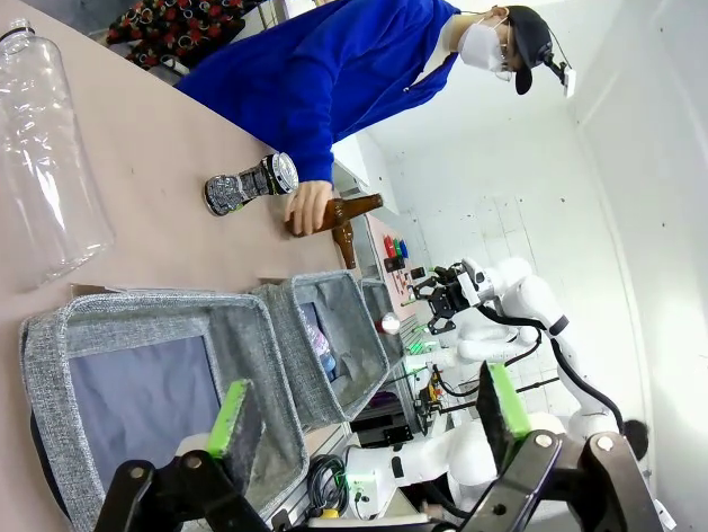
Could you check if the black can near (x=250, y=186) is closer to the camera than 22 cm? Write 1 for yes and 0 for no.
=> 0
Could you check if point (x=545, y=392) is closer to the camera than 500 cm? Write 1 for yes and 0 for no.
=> 1
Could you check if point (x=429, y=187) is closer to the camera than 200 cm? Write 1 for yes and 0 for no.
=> 0
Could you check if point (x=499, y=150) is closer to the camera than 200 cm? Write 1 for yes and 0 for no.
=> 0
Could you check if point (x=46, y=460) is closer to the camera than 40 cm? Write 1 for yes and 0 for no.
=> 1
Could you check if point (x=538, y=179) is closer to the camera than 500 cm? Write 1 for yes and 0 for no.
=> 1
